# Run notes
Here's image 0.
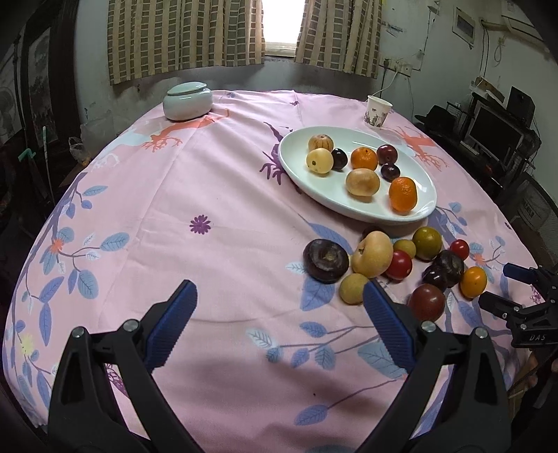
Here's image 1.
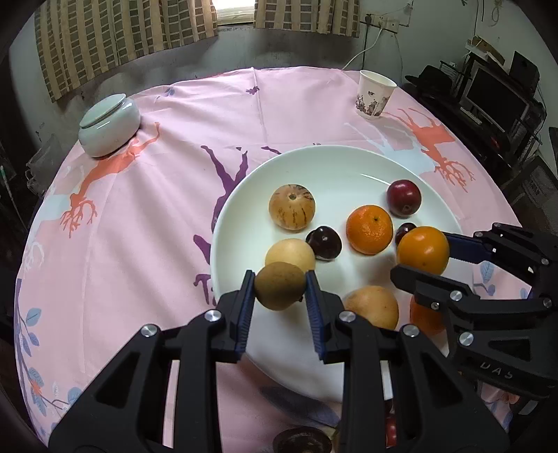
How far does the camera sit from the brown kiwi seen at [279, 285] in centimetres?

10.8

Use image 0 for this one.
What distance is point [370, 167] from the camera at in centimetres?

30.5

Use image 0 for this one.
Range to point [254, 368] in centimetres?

13.1

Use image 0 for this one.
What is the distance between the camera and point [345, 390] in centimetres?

11.7

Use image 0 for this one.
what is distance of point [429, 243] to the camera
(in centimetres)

19.7

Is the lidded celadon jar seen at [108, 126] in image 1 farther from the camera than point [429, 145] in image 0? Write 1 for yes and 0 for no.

0

